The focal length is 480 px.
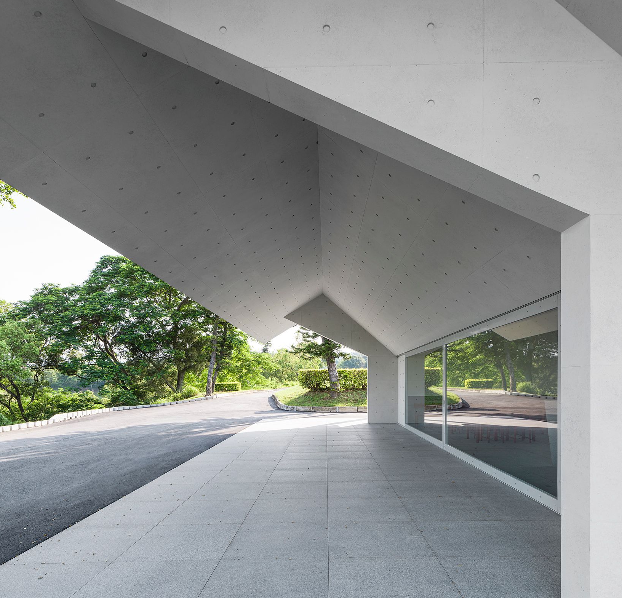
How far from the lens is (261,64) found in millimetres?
3289

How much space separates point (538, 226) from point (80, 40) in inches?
175

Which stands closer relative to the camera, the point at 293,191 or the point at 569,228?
the point at 569,228

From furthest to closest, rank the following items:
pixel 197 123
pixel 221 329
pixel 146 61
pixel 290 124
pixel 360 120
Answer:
pixel 221 329 > pixel 290 124 > pixel 197 123 > pixel 146 61 > pixel 360 120

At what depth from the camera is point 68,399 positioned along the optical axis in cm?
2985

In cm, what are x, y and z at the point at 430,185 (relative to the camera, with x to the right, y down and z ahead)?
(141, -134, 556)

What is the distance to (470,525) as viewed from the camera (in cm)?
568

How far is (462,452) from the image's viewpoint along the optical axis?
1052 cm

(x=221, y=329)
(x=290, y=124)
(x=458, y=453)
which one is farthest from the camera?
(x=221, y=329)

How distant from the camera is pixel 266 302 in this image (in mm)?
15364

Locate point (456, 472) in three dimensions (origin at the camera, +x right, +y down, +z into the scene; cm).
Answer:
(273, 324, 893)

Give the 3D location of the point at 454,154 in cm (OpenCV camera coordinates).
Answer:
(101, -102, 332)

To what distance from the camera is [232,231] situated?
339 inches

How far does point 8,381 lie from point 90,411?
6.34 meters

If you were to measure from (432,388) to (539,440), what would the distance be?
676 centimetres

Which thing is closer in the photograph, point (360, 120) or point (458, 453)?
point (360, 120)

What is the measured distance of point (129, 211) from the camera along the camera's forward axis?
250 inches

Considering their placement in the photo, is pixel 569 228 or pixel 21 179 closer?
pixel 569 228

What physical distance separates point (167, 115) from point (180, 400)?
102ft

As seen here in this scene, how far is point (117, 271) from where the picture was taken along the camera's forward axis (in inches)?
1304

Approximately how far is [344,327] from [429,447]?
7.64 metres

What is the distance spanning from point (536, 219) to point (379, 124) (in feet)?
4.80

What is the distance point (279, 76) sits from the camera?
3312mm
